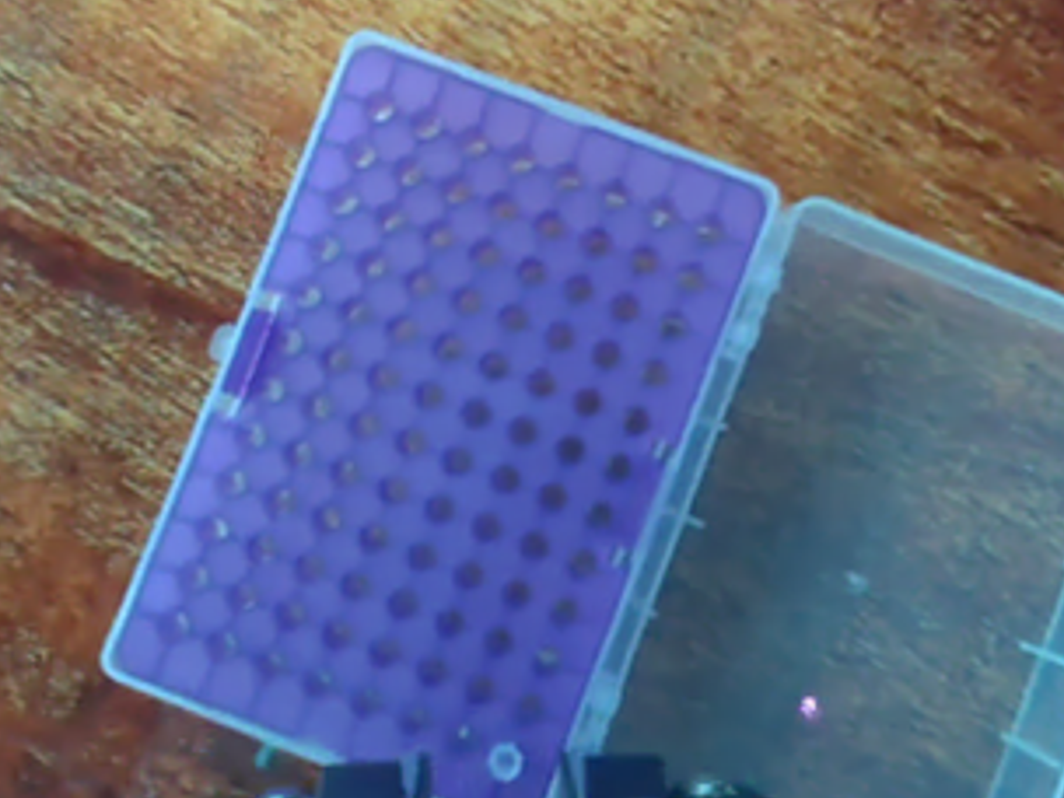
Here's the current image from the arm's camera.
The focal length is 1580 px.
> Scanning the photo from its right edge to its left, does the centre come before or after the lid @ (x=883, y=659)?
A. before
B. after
B. after
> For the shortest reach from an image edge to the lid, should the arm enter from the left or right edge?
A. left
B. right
B. right
